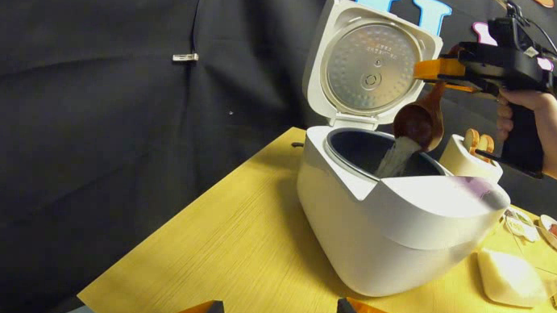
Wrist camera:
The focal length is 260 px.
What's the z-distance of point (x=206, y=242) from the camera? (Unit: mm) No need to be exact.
342

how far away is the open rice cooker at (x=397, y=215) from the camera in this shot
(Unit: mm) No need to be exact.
208

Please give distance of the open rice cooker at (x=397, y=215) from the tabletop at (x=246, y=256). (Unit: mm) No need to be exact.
220

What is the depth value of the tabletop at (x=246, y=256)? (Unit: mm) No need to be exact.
332

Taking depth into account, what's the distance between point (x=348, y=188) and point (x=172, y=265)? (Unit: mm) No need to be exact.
249

